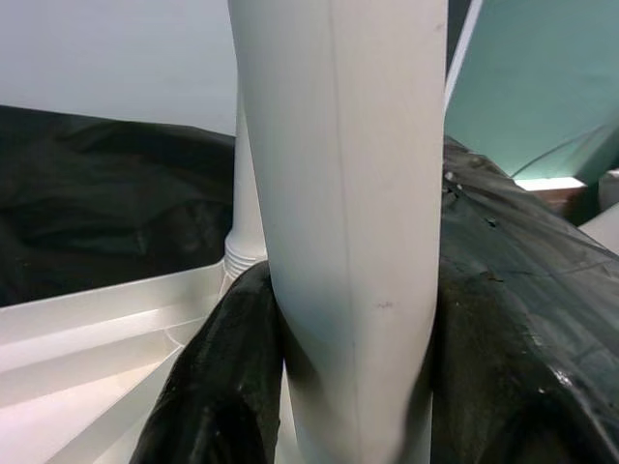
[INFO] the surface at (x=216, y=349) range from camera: 6.1 centimetres
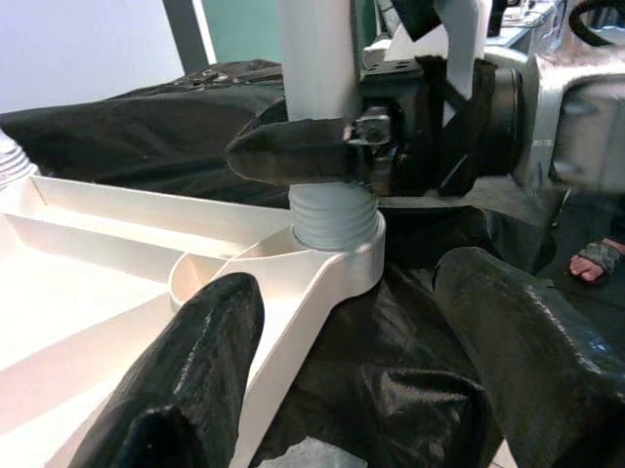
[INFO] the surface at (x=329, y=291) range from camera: 20.8 centimetres
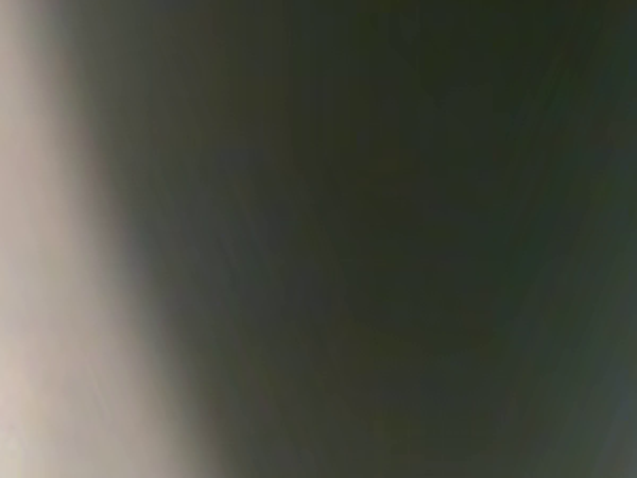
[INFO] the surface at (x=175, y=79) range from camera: 4.6 centimetres
